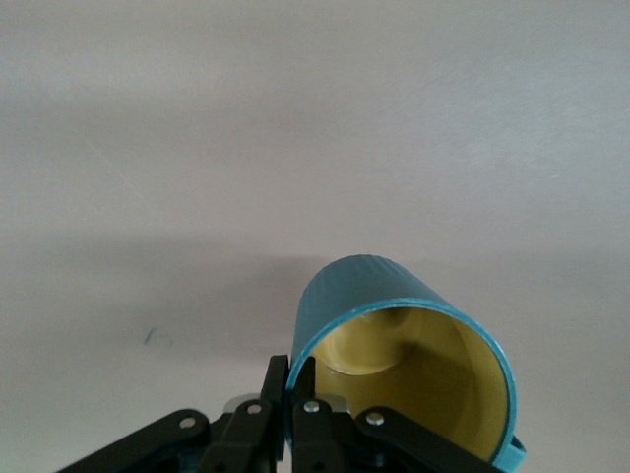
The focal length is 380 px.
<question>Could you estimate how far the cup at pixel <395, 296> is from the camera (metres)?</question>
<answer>Approx. 0.133 metres</answer>
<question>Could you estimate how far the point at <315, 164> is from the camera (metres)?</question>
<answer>Approx. 0.323 metres</answer>
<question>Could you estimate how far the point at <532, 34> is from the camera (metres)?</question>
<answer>Approx. 0.301 metres</answer>
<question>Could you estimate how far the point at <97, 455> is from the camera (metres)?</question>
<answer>Approx. 0.095 metres</answer>
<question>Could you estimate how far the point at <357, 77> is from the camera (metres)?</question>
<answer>Approx. 0.311 metres</answer>
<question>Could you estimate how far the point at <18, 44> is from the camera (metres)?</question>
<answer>Approx. 0.322 metres</answer>
